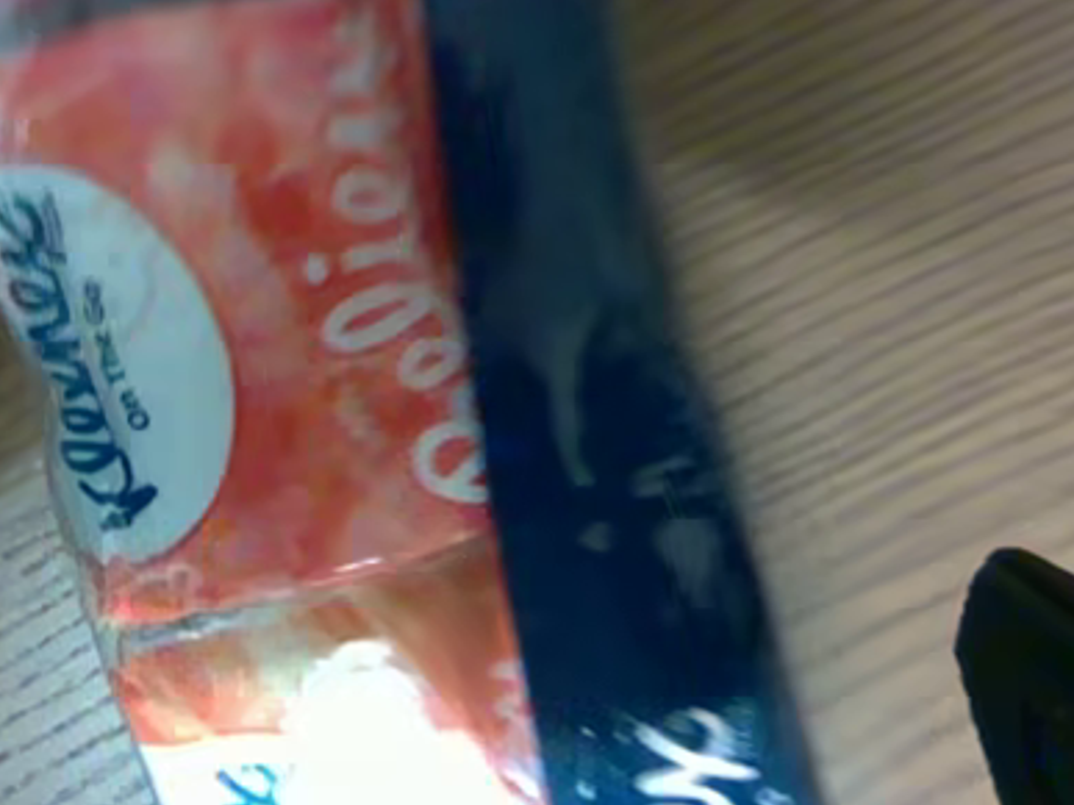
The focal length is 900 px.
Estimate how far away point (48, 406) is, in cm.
7.7
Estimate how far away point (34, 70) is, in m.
0.072
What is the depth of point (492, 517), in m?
0.082
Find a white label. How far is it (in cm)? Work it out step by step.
Position in the image: (101, 292)
Opposite edges: (54, 166), (185, 538)
Span in pixels = √((185 - 54)² + (538 - 166)²) = 394 px
True span ≈ 3.3 cm
Depth = focal length × true span / span in pixels = 900 × 3.3 / 394 = 7.5 cm
